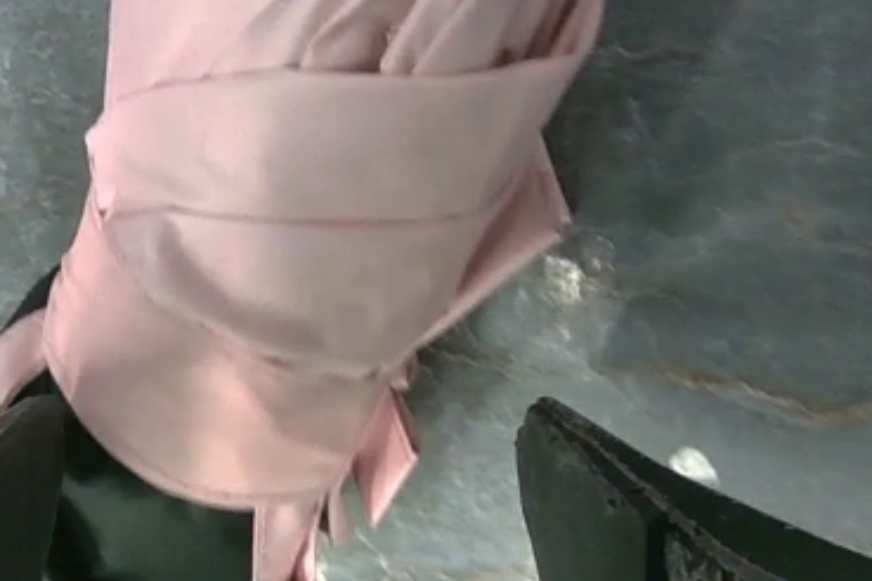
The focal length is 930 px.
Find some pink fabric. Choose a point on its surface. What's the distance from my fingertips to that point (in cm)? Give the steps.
Where the fingertips would meet: pixel (287, 422), depth ≈ 14.9 cm
Pink fabric: pixel (360, 1), depth ≈ 11.0 cm
Ahead = object depth - fingertip depth = 11.0 - 14.9 = -3.9 cm
Right of the fingertips ≈ 0.9 cm
Down from the fingertips ≈ -5.5 cm
Total distance = √(ahead² + right² + down²) = √((-3.9)² + 0.9² + (-5.5)²) = 6.8 cm
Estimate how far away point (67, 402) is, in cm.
15.3
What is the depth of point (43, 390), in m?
0.157
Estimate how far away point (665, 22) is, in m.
0.133
